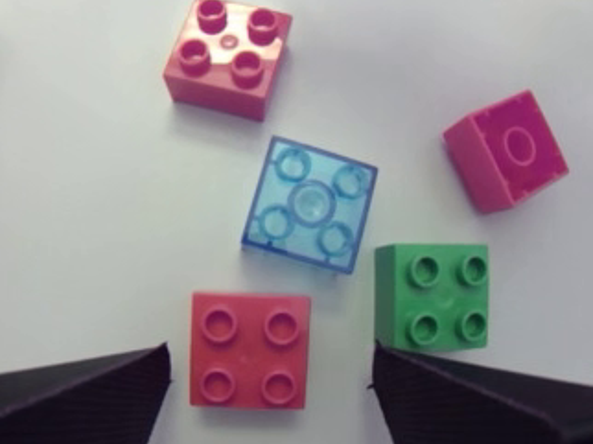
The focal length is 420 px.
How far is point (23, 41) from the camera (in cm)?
12.7
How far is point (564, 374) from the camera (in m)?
0.13
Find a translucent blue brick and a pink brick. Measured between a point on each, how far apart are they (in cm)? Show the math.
Translucent blue brick: at (313, 196), depth ≈ 11.2 cm
Pink brick: at (501, 146), depth ≈ 11.5 cm
Difference across the image ≈ 6.4 cm
Depth difference = 11.5 − 11.2 = 0.3 cm
Total distance = √(difference across the image² + depth difference²) = √(6.4² + 0.3²) = 6.4 cm
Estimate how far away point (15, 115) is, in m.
0.13
